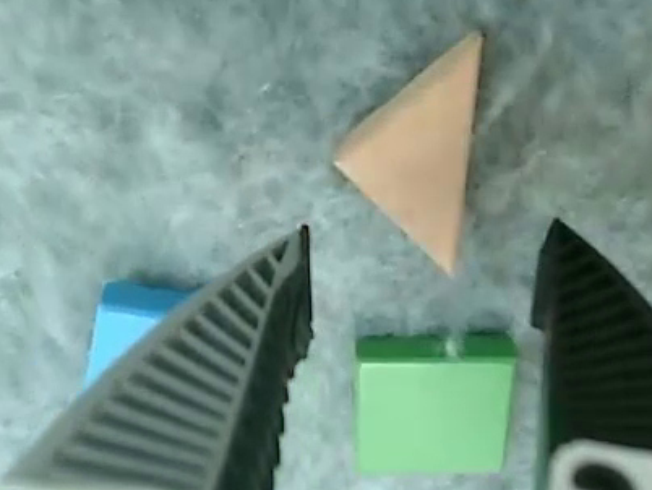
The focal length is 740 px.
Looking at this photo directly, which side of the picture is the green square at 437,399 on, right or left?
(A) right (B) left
A
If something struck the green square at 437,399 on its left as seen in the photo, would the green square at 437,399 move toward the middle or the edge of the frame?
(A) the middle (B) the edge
B
